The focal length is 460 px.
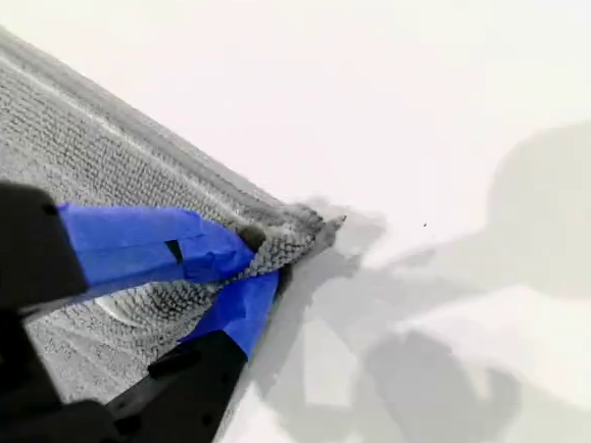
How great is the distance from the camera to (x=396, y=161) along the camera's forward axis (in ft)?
0.467

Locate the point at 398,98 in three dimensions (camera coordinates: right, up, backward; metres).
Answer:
(0.031, 0.036, -0.136)

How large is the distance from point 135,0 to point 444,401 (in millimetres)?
172

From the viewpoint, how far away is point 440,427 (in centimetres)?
16.8

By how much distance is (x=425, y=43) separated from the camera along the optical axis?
12.9 centimetres

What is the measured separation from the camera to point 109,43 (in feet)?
0.518

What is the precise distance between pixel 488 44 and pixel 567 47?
1.9 centimetres

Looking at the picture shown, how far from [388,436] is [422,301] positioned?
6.0 cm

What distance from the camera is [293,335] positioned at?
0.175 meters

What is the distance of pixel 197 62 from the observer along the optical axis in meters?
0.151

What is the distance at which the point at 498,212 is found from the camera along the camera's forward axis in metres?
0.138

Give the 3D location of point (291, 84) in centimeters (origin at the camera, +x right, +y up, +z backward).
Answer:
(-0.1, 4.3, -14.4)

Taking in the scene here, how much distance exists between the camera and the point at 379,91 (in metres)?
0.137

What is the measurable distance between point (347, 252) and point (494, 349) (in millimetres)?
59

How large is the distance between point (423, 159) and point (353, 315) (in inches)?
2.40

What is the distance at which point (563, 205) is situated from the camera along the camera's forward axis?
0.132 m

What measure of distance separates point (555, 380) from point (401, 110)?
102mm

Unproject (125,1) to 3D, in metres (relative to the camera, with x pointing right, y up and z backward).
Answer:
(-0.055, 0.072, -0.152)
